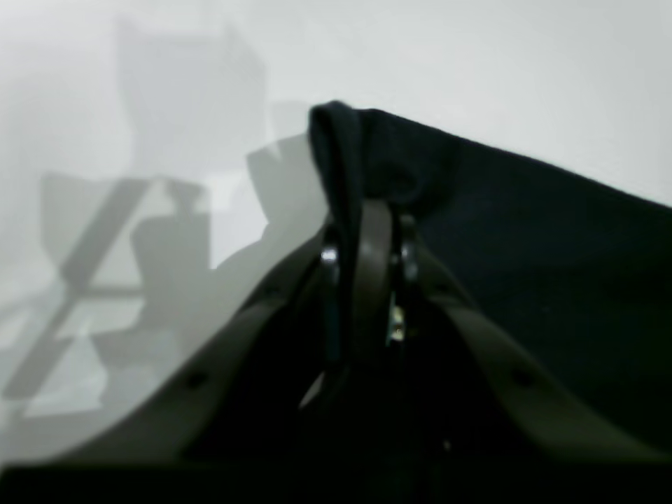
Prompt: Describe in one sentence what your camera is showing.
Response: A dark gripper is at a piece of dark fabric on a pale, plain surface, with grey shadows falling to the left.

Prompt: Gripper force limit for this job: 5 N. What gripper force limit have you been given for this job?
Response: 5 N

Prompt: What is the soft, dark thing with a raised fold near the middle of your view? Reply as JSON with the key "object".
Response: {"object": "dark fabric"}

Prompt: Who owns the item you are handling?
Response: Can't tell from the photo.

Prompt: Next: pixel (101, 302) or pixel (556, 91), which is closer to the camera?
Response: From the camera's viewpoint, the closer of pixel (101, 302) and pixel (556, 91) is pixel (101, 302).

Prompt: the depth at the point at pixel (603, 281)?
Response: From the lens, the point at pixel (603, 281) is about 14.7cm away.

